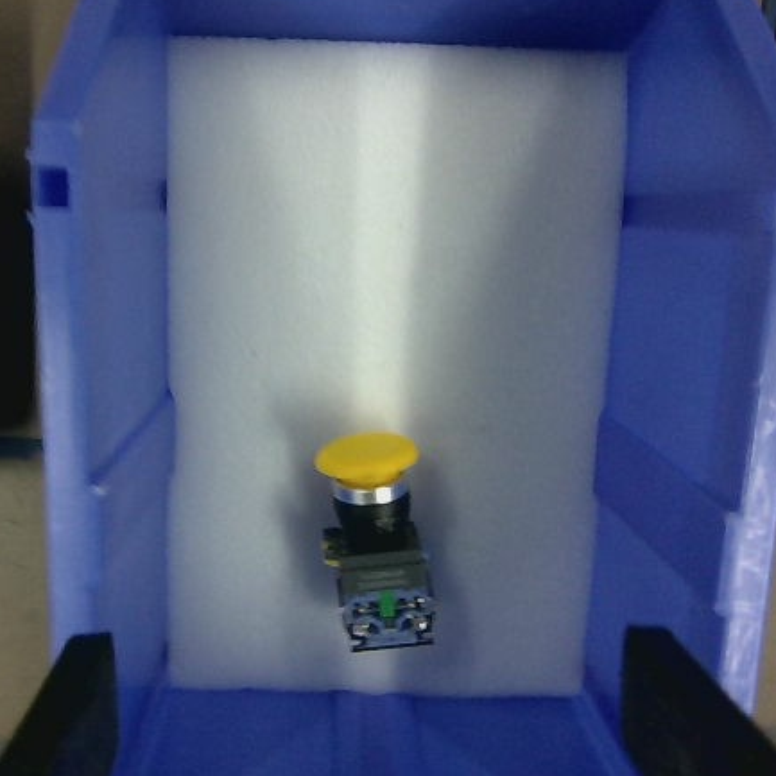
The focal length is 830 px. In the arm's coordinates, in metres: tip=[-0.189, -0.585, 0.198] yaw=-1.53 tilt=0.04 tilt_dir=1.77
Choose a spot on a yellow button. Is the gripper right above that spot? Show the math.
Yellow button: at (364, 461)
Where the gripper would land: (352, 449)
Offset right in the picture ≈ 0.005 m
Offset up in the picture ≈ -0.004 m
Picture right, in the arm's axes = (cos(yaw), sin(yaw)) = (cos(-1.53), sin(-1.53)) = (0.041, -0.999)
Picture up, in the arm's axes = (-sin(yaw), cos(yaw)) = (0.999, 0.041)
Move = offset right × picture right + offset up × picture up = 0.005 × (0.041, -0.999) + (-0.004) × (0.999, 0.041) = (-0.004, -0.005) m
Goal = tip + move = (-0.189, -0.585) + (-0.004, -0.005) = (-0.193, -0.590) m
Distance to move = √((-0.004)² + (-0.005)²) = 0.006 m
Lined up (within 0.02 m)? 0.006 < 0.02, so yes
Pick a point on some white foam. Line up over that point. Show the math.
White foam: at (396, 214)
Where the gripper would land: (352, 449)
Offset right in the picture ≈ 0.020 m
Offset up in the picture ≈ 0.095 m
Picture right, in the arm's axes = (cos(yaw), sin(yaw)) = (cos(-1.53), sin(-1.53)) = (0.041, -0.999)
Picture up, in the arm's axes = (-sin(yaw), cos(yaw)) = (0.999, 0.041)
Move = offset right × picture right + offset up × picture up = 0.020 × (0.041, -0.999) + 0.095 × (0.999, 0.041) = (0.096, -0.016) m
Goal = tip + move = (-0.189, -0.585) + (0.096, -0.016) = (-0.093, -0.601) m
Distance to move = √(0.096² + (-0.016)²) = 0.097 m
Lined up to begin with (within 0.02 m)? 0.097 ≥ 0.02, so no
